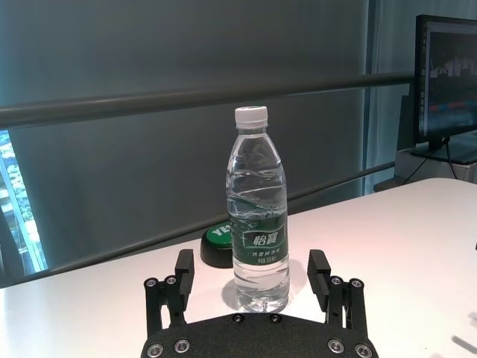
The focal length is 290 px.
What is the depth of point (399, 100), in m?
1.311
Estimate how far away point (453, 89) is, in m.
0.929
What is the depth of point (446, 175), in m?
1.009
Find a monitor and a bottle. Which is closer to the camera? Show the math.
Monitor: pixel (447, 74), depth ≈ 90.0 cm
Bottle: pixel (257, 223), depth ≈ 28.9 cm
Depths: 28.9 < 90.0
Answer: bottle
